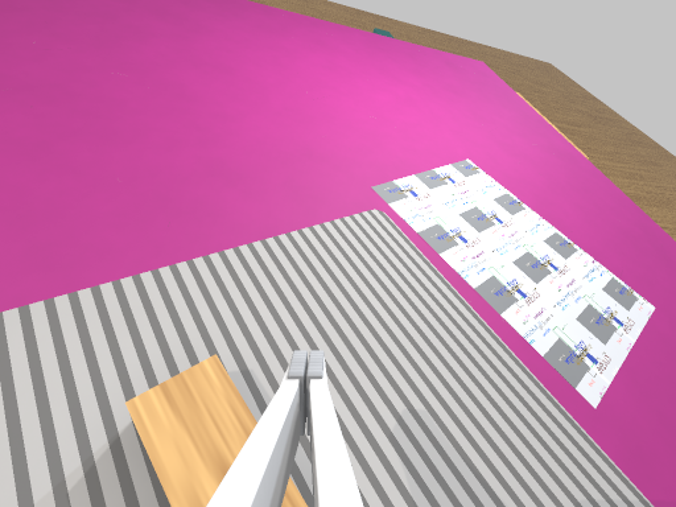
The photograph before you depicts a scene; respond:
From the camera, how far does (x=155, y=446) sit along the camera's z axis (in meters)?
0.168

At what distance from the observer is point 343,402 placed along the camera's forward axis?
0.236m

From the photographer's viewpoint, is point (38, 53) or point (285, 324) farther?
point (38, 53)

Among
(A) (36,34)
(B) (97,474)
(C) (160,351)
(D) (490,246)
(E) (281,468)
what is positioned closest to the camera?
(E) (281,468)

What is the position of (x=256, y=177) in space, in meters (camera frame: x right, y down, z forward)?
(-0.085, -0.079, 0.364)

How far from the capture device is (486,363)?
289 mm

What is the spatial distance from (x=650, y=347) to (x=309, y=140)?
1.440 feet

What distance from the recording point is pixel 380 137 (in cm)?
49.7

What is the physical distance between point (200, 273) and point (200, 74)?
338mm

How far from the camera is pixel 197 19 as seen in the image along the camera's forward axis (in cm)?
59.4

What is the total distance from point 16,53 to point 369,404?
1.719 feet

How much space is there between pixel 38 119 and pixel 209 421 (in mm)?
341

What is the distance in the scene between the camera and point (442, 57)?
862 millimetres

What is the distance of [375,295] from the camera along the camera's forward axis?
0.304m

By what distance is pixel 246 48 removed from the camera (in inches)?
22.49

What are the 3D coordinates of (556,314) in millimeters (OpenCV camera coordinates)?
(221, 62, 353)

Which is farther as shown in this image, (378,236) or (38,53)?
(38,53)
